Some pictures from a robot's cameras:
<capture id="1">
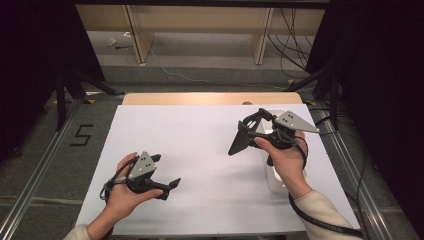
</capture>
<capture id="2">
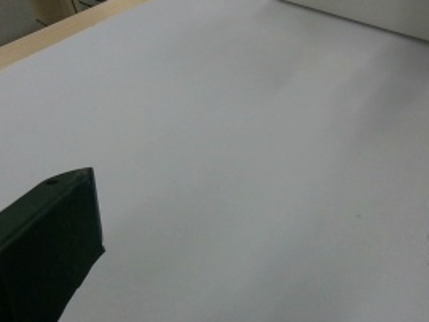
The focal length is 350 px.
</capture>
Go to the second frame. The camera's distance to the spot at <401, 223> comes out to 20 cm.
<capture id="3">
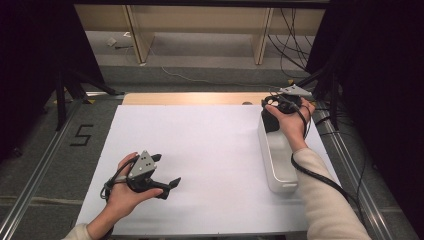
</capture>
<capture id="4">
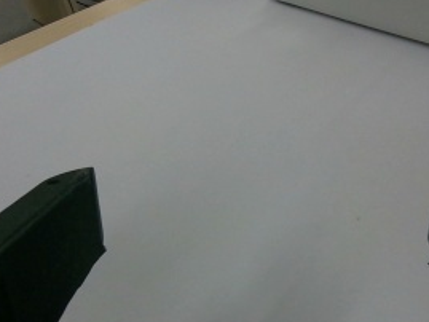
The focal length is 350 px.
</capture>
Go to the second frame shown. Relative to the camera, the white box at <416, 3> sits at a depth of 30 cm.
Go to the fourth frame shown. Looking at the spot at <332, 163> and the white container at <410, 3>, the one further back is the white container at <410, 3>.
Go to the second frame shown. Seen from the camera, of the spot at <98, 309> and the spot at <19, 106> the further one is the spot at <19, 106>.
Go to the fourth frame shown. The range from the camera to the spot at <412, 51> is 32 cm.
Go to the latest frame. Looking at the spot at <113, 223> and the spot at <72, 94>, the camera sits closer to the spot at <113, 223>.
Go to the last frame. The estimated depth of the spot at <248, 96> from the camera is 29 cm.
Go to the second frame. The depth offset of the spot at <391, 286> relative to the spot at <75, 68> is -17 cm.
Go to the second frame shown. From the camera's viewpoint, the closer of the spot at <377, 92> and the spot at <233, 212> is the spot at <233, 212>.
